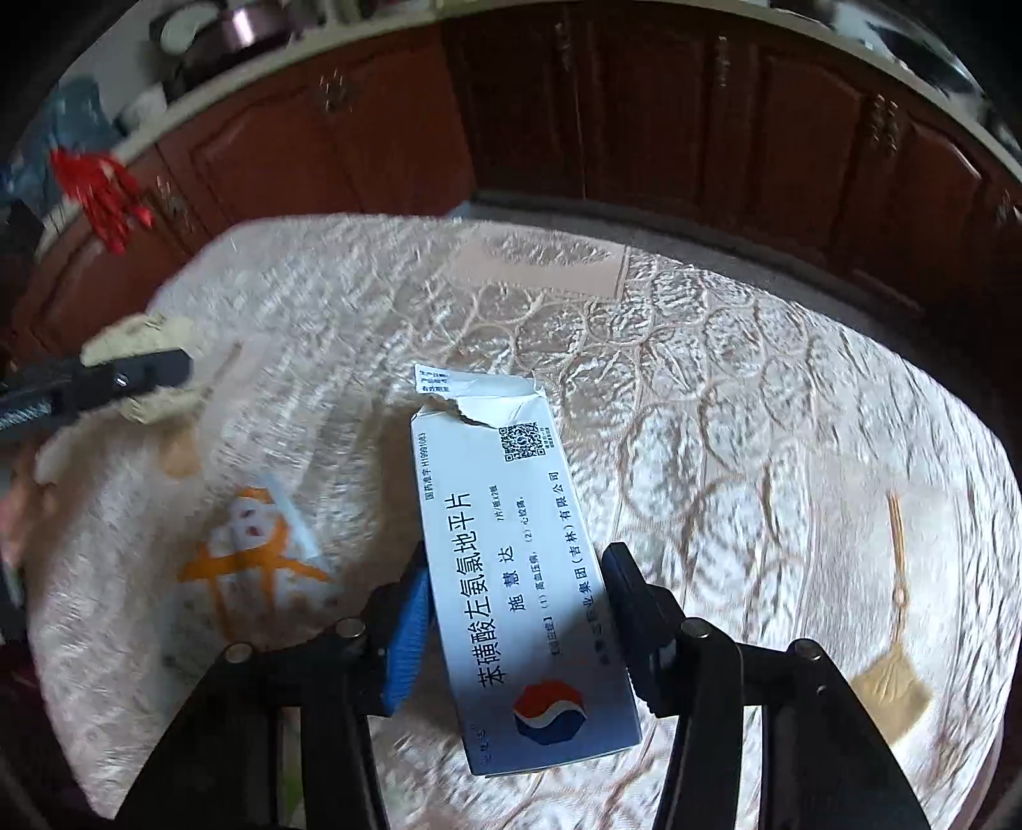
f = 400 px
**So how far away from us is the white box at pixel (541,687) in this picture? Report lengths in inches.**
It's about 3.3 in away.

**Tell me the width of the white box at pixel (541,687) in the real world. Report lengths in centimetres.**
4.3 cm or so.

